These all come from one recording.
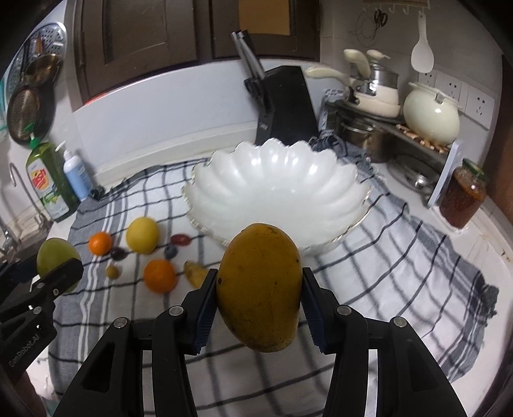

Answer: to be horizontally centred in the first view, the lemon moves right.
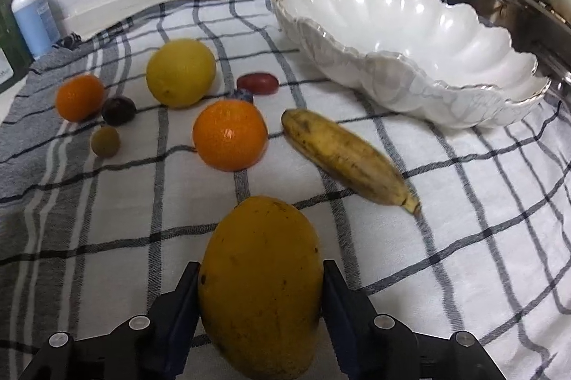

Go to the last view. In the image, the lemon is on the left.
